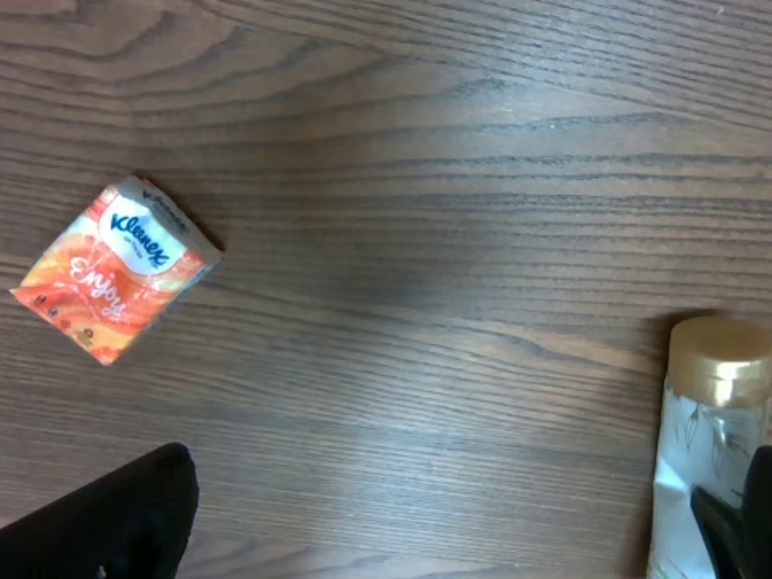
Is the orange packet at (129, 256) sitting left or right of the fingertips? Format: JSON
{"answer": "left"}
